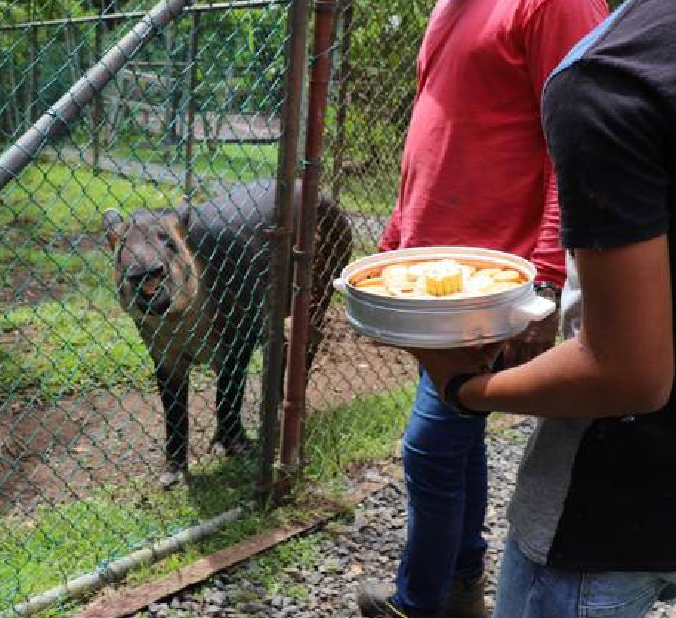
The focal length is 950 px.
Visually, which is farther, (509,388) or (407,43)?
(407,43)

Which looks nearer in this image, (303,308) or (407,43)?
(303,308)

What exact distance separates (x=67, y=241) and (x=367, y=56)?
4191 millimetres

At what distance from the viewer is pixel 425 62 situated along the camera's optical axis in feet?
8.76

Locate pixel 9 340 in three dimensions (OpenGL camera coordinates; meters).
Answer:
(-2.13, -0.21, -6.14)

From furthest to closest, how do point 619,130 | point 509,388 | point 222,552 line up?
point 222,552 → point 509,388 → point 619,130

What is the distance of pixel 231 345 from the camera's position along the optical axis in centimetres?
463

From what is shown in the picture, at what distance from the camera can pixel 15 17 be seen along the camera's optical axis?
1537 cm

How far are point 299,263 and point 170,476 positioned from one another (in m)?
1.27

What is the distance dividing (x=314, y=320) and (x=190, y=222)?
0.91 m

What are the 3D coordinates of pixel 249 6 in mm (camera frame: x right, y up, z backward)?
(-466, 1587, -4971)

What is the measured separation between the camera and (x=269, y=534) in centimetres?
366

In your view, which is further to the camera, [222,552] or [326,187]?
[326,187]

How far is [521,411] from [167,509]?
9.16ft

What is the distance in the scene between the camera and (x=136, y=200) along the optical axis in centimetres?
919

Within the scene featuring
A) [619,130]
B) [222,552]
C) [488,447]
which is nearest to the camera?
[619,130]

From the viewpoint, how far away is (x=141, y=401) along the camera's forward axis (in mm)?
5352

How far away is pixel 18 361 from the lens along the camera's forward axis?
560cm

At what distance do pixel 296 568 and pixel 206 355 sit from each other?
1464mm

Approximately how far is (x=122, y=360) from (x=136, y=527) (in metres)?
2.16

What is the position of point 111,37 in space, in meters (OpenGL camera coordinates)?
(-2.11, 2.54, -8.84)

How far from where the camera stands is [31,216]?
9867mm

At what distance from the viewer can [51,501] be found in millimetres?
3897
